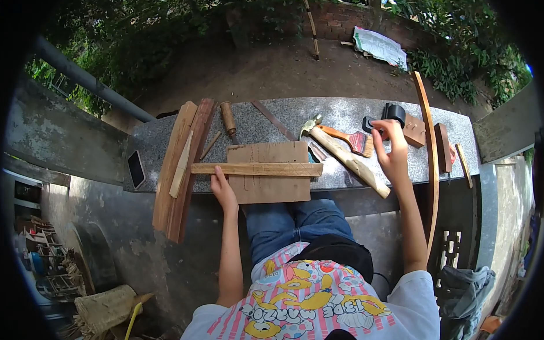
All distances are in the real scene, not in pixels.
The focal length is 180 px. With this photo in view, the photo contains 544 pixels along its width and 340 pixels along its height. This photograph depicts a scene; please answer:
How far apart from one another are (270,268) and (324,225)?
20.9 centimetres

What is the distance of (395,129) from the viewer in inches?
10.44

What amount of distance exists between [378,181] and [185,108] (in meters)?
0.656

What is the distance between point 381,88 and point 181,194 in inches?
84.63

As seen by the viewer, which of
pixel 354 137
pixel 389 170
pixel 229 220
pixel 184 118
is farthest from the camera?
pixel 184 118

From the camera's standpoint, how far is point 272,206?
58.0 centimetres

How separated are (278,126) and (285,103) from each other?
88 millimetres

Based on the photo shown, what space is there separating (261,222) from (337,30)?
2.365 meters

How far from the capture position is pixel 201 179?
52.7 cm

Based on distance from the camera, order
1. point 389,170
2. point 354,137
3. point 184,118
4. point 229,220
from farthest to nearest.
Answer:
point 184,118, point 354,137, point 229,220, point 389,170

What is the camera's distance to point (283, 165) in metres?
0.449

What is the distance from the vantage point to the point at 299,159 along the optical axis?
0.461 m

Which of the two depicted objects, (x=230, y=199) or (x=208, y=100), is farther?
(x=208, y=100)

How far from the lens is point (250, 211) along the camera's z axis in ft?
1.970

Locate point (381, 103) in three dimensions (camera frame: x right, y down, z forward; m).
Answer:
(0.383, -0.237, 0.506)

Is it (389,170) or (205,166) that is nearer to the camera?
(389,170)

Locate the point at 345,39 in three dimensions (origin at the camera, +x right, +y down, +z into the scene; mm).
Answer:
(935, -1690, 1679)

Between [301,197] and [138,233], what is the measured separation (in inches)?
60.00

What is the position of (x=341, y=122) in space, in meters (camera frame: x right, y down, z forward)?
(0.215, -0.149, 0.511)

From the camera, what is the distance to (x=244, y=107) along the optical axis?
1.846 ft

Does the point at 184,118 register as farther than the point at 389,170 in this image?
Yes

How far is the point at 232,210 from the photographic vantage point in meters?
0.440

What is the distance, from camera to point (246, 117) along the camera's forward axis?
55.2 centimetres
